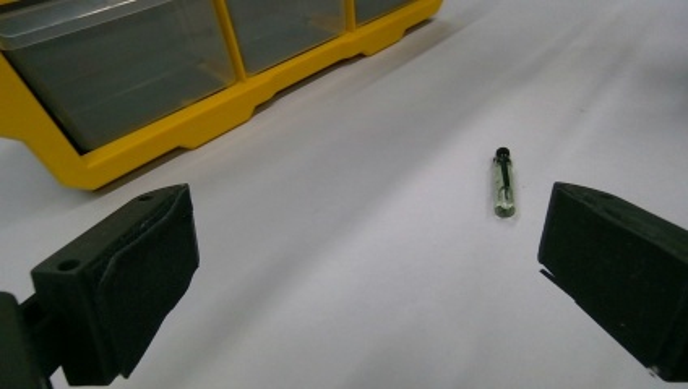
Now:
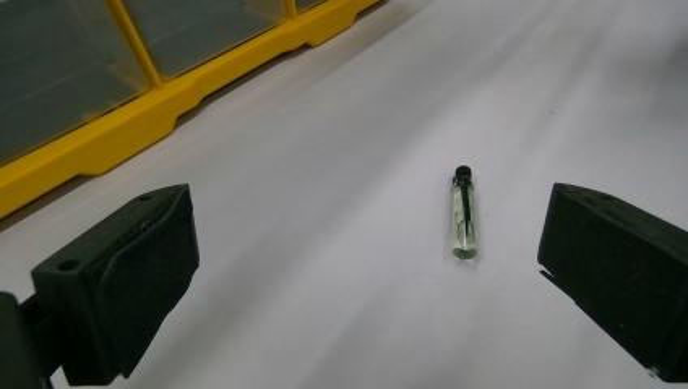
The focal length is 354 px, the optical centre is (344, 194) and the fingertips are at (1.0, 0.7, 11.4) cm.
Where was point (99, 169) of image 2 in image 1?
[193, 144]
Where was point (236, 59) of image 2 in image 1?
[305, 61]
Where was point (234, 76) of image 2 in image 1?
[302, 76]
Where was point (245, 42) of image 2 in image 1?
[313, 49]
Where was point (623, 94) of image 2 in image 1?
[651, 98]
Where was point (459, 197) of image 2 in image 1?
[499, 170]
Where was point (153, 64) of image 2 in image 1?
[242, 60]
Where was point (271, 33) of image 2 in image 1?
[333, 42]
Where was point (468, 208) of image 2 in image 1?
[507, 178]
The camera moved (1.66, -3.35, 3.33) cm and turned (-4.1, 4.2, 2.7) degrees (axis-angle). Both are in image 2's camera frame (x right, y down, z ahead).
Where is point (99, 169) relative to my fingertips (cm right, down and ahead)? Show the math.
In image 1: (193, 144)
Lens distortion: small
Without the rotation = (193, 144) rotated by (4.1, -4.2, -2.7) degrees = (156, 124)
Shift in x = 156 − 99 = 57 px
Pixels from centre = 156 − 344 = -188 px
Depth = (focal length × move right − pixels from centre × move ahead) ÷ shift = (354 × 1.66 − (-188) × 3.33) ÷ 57 = (587.64 − (-626.04)) ÷ 57 = 1213.68 ÷ 57 = 21.3 cm
Right of the camera = (x − centre x) × depth ÷ focal length = (99 − 344) × 21.3 ÷ 354 = -14.7 cm
Down from the camera = (y − centre y) × depth ÷ focal length = (169 − 194) × 21.3 ÷ 354 = -1.5 cm
Offset = (right, down, depth) − fingertips = (-14.7, -1.5, 21.3) − (1.0, 0.7, 11.4) = (-15.7, -2.2, 9.9) cm
If I closed now, would that point be between the fingertips? no
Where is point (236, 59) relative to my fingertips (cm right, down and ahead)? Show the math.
In image 1: (305, 61)
Lens distortion: small
Without the rotation = (305, 61) rotated by (4.1, -4.2, -2.7) degrees = (270, 32)
Shift in x = 270 − 236 = 34 px
Pixels from centre = 270 − 344 = -74 px
Depth = (focal length × move right − pixels from centre × move ahead) ÷ shift = (354 × 1.66 − (-74) × 3.33) ÷ 34 = (587.64 − (-246.42)) ÷ 34 = 834.06 ÷ 34 = 24.5 cm
Right of the camera ≈ -7.5 cm
Down from the camera ≈ -9.5 cm
Offset = (right, down, depth) − fingertips = (-7.5, -9.5, 24.5) − (1.0, 0.7, 11.4) = (-8.5, -10.2, 13.1) cm
If I closed now, would that point be between the fingertips? no
